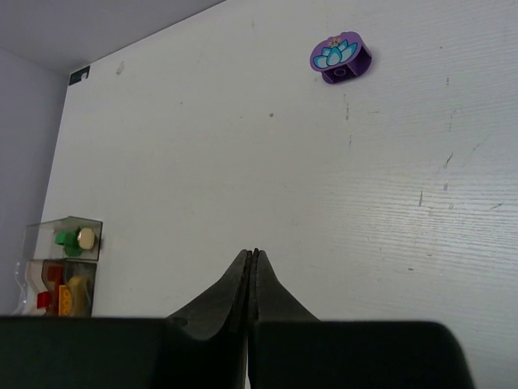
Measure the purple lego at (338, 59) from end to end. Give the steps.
True span ≈ 5.8 cm
Edges: (315, 71), (365, 46)
Span in pixels = sqrt((365 - 315)^2 + (71 - 46)^2) = 56 px
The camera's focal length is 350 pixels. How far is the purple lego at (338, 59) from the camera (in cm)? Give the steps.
Distance from the camera = focal length * true span / span in pixels = 350 * 5.8 / 56 = 36.2 cm
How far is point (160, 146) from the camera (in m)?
0.616
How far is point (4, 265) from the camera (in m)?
0.862
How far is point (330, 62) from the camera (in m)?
0.389
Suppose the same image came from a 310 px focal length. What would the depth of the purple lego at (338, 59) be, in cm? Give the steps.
Distance from the camera = focal length * true span / span in pixels = 310 * 5.8 / 56 = 32.1 cm
